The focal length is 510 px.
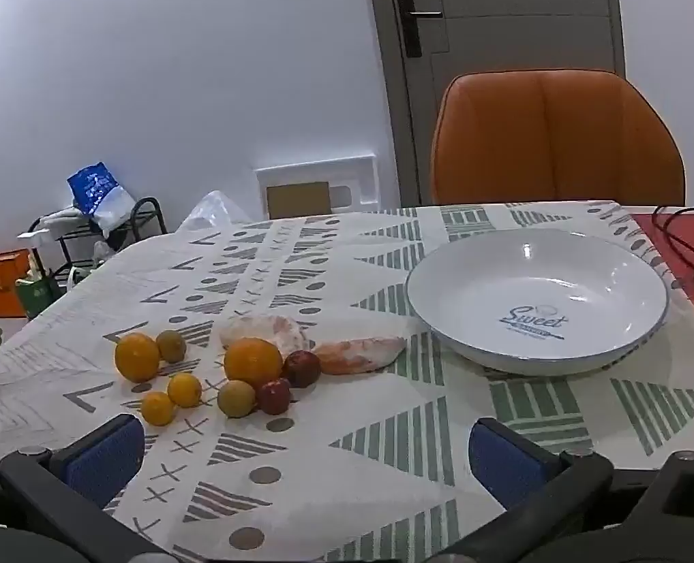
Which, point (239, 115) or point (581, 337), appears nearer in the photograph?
point (581, 337)

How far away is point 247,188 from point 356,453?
1773 mm

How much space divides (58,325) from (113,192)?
162.8 cm

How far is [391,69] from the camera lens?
1.68m

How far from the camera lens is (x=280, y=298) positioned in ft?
1.55

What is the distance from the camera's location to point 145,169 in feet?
6.47

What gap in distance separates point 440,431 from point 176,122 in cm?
188.1

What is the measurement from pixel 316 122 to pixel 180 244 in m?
1.25

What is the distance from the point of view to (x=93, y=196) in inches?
73.24

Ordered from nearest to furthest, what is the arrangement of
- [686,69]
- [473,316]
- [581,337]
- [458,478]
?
[458,478] < [581,337] < [473,316] < [686,69]

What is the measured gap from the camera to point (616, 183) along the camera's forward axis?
0.82 m

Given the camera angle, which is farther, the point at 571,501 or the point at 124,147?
the point at 124,147

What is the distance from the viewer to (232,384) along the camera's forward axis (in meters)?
0.33

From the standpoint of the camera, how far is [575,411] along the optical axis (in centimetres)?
29.1

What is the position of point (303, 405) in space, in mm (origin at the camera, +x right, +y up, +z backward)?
(-29, -84, -337)

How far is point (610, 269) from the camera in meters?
0.39

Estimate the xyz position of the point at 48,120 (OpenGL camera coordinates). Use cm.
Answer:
(-131.9, 74.0, -192.1)

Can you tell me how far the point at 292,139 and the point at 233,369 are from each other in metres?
1.62

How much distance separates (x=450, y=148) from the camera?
0.80 m

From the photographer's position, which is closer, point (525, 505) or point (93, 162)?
point (525, 505)

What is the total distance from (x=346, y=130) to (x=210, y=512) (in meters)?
1.69

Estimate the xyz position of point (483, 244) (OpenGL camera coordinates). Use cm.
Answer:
(12.3, 3.4, -45.0)

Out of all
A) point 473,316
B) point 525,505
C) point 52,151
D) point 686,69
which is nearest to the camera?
point 525,505
